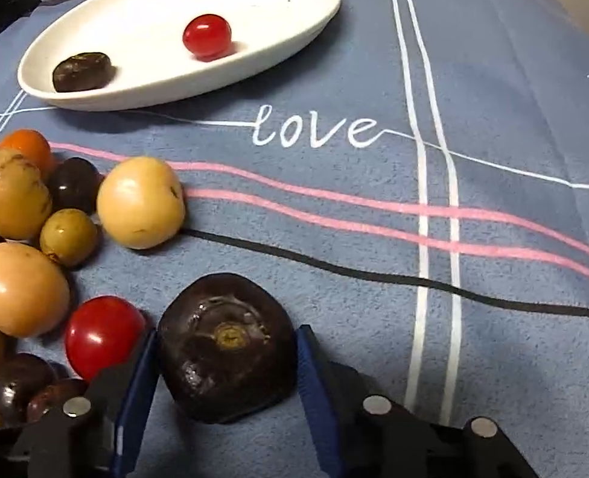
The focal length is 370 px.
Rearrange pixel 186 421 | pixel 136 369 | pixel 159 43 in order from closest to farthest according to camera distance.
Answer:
pixel 136 369 → pixel 186 421 → pixel 159 43

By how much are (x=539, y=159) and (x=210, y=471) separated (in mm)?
200

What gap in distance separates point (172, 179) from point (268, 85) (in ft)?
0.311

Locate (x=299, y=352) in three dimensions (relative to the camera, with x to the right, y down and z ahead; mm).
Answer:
(2, 35, 112)

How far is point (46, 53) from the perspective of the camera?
9.18 inches

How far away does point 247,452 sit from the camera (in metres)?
0.105

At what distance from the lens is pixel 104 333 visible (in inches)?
4.22

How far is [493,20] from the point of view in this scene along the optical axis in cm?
23.6

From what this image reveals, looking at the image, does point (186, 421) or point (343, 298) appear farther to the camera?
point (343, 298)

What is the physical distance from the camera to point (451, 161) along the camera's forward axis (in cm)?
15.7

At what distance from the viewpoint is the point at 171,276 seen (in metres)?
0.143

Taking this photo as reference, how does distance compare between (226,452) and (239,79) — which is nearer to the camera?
(226,452)

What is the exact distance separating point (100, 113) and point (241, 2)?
16.9 cm

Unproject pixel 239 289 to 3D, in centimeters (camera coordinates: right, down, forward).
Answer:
(-1.8, 1.6, 11.8)

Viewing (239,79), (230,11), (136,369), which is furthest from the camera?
(230,11)

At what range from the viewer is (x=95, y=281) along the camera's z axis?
0.143 m

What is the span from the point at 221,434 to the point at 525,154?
0.186 meters

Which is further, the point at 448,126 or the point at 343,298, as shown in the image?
the point at 448,126

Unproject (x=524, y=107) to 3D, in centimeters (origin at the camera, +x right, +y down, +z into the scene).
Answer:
(14.1, -7.6, 18.0)

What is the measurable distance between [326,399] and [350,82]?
0.566 ft

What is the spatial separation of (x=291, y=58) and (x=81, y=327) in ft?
0.639

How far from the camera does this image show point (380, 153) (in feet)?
0.535

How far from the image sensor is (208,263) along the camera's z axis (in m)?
0.145
